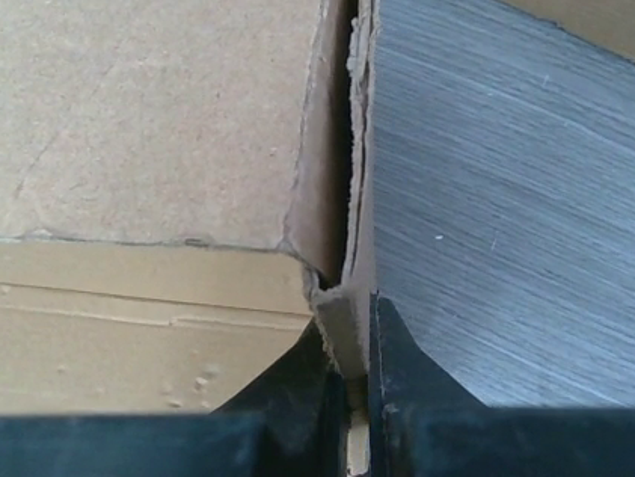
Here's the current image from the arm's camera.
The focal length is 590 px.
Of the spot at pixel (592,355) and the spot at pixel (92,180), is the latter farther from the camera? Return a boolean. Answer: false
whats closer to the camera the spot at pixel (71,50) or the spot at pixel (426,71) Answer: the spot at pixel (71,50)
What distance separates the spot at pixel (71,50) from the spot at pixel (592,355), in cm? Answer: 21.4 centimeters
